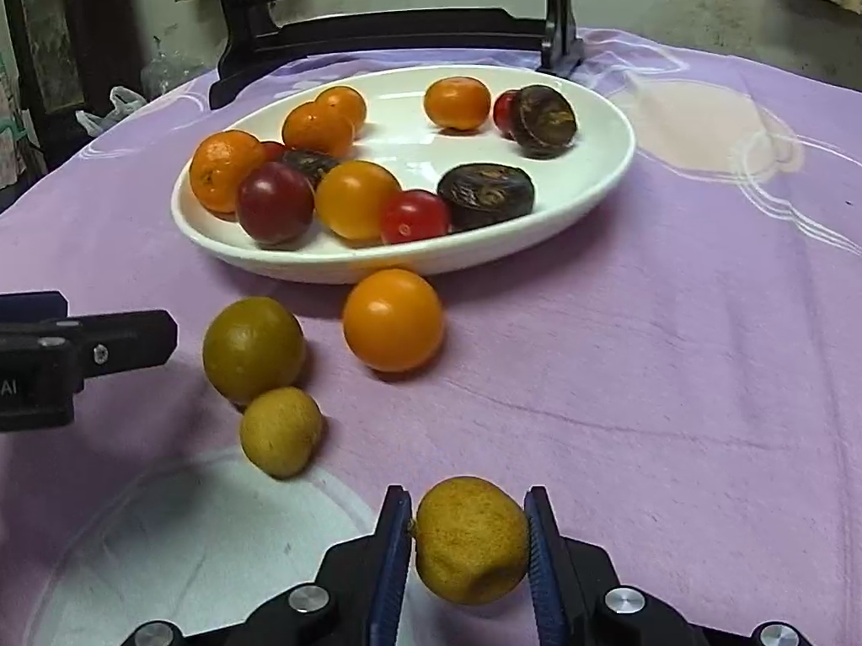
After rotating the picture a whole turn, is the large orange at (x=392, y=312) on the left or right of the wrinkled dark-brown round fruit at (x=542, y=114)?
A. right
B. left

B. left

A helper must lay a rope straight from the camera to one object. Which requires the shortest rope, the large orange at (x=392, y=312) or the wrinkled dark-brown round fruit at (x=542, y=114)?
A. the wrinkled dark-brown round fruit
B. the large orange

B. the large orange

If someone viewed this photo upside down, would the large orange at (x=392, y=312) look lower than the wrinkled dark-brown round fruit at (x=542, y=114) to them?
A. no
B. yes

A. no

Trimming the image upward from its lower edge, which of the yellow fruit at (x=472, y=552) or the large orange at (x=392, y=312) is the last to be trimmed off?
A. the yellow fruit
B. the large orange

B. the large orange

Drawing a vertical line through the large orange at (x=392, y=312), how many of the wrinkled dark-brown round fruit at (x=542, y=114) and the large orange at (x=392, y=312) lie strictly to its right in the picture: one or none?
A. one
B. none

A. one

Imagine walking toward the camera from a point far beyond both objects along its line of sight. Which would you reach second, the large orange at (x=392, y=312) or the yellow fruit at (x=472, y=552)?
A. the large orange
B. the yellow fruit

B. the yellow fruit

